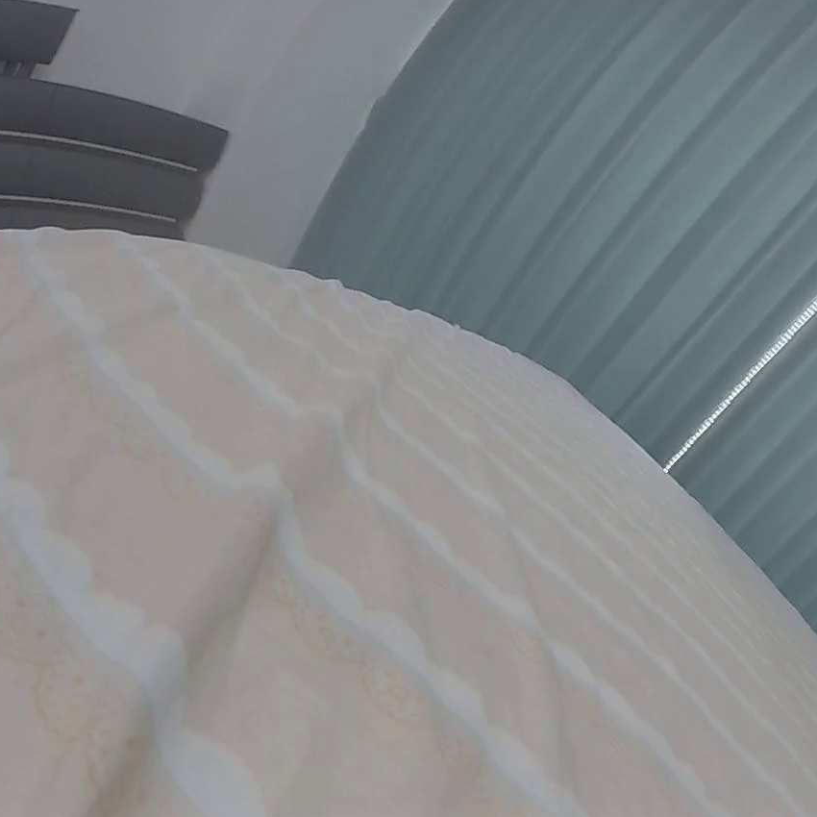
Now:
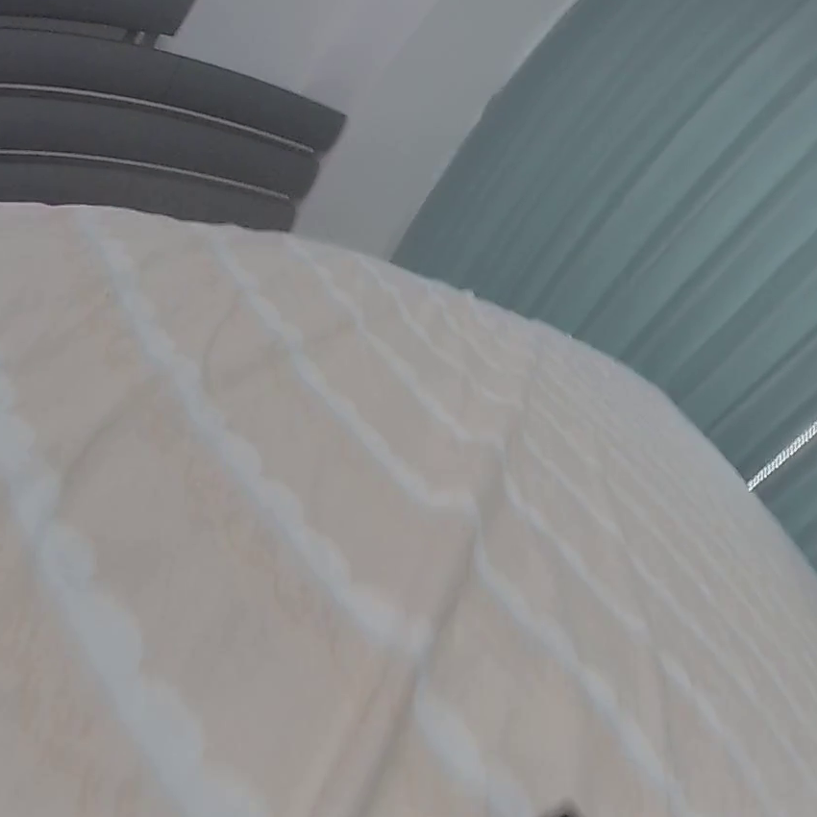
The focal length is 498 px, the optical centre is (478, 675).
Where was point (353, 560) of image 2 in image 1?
[97, 563]
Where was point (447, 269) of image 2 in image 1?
[345, 278]
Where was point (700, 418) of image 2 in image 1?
[611, 404]
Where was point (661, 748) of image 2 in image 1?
[556, 760]
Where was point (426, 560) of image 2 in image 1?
[204, 553]
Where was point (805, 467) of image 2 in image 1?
[721, 443]
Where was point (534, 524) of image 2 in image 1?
[381, 502]
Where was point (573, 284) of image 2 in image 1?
[472, 282]
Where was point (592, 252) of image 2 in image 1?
[489, 248]
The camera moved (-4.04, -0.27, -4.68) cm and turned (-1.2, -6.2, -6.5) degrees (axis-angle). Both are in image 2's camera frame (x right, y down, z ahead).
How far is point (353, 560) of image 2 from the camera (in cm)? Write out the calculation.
Match in image 1: (97, 563)
Lens distortion: too large to triangulate
Estimated depth ≈ 16.6 cm
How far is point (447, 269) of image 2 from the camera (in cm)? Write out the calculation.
Match in image 1: (345, 278)
Lens distortion: too large to triangulate
Estimated depth ≈ 160.3 cm
